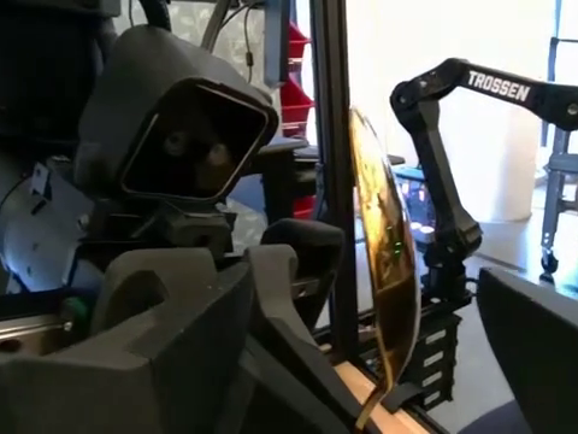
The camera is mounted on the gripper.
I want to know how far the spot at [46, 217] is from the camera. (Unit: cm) 14.4 centimetres
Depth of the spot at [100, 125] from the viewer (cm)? 13.0 centimetres
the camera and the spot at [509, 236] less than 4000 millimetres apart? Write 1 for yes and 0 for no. 1
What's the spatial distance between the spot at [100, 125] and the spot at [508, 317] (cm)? 13.0 centimetres
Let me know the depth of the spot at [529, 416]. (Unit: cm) 7.8 centimetres
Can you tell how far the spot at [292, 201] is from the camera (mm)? 927 millimetres
